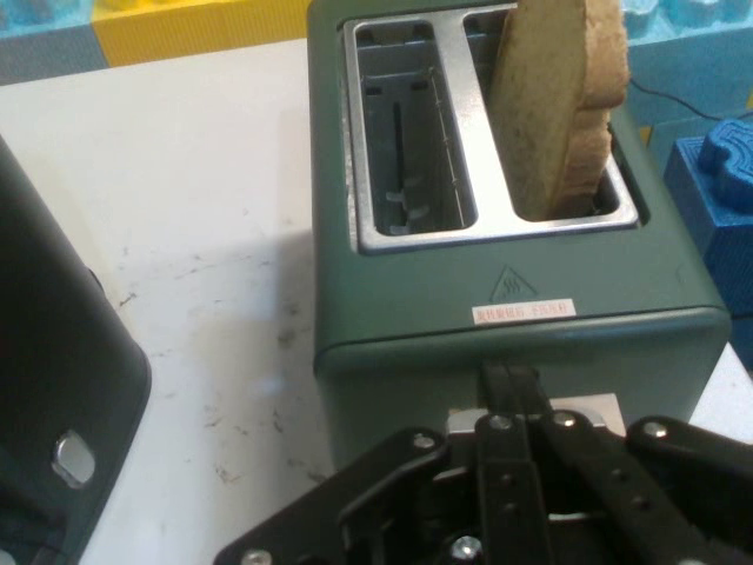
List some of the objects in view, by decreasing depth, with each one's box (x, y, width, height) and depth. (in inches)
- light blue plastic block: [622, 0, 131, 126], 38.7 in
- light blue plastic block: [0, 0, 108, 85], 30.6 in
- blue plastic block: [665, 120, 88, 197], 30.5 in
- yellow plastic block: [92, 0, 217, 66], 30.3 in
- bread slice: [488, 0, 140, 221], 10.1 in
- green toaster: [308, 0, 423, 464], 8.9 in

